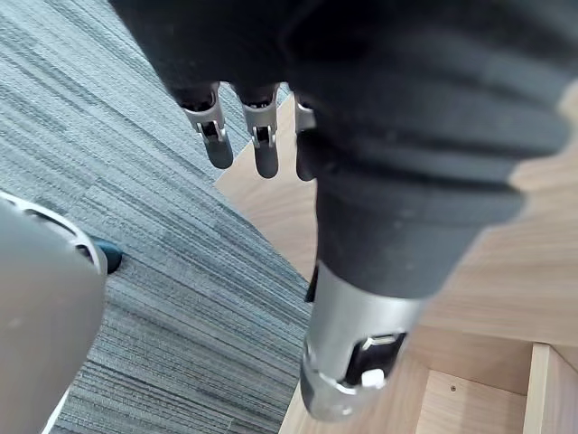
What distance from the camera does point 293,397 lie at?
2.135 feet

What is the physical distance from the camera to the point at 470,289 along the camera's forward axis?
13.77 inches

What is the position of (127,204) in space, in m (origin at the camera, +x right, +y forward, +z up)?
(-0.336, 0.548, 0.040)

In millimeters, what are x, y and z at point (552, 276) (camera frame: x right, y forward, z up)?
(249, 268, -50)

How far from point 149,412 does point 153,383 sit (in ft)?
0.161

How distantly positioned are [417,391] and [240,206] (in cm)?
68.8

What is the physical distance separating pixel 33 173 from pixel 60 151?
0.190 feet

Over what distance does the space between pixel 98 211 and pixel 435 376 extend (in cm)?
91.2

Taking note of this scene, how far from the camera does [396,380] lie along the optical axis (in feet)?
2.357

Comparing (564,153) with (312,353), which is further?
(564,153)

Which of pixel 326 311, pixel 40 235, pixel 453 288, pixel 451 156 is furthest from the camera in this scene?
pixel 453 288

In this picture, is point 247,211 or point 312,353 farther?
point 247,211

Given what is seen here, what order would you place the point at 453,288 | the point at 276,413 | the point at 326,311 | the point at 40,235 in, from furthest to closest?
the point at 276,413 → the point at 453,288 → the point at 40,235 → the point at 326,311

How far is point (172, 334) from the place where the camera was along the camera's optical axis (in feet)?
1.804

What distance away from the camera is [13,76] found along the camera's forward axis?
0.486 metres

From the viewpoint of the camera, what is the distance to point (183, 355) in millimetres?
553

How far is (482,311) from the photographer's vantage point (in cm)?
36.7

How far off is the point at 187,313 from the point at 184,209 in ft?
0.721

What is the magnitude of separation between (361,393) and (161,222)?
1.921ft

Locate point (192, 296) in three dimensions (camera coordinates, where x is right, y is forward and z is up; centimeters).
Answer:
(-22.0, 58.1, -15.0)

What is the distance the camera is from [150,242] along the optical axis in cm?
55.7

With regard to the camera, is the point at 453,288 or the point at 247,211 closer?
the point at 453,288

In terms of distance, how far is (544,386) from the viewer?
33.6 centimetres
